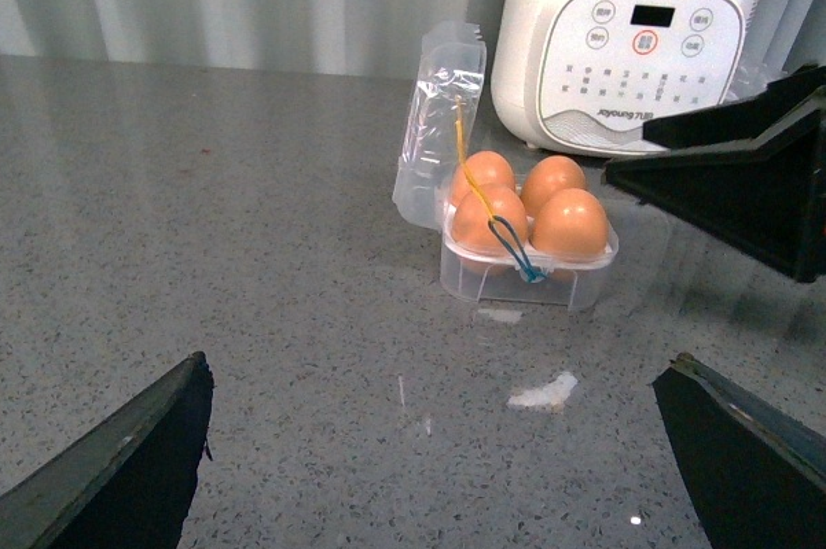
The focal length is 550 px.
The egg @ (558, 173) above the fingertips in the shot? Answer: Yes.
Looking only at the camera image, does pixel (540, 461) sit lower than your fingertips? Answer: Yes.
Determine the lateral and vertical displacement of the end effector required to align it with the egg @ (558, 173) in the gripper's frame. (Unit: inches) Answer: Right: 3.8 in, down: 2.1 in.
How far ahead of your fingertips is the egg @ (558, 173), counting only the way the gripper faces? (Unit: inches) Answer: 9.4 in.
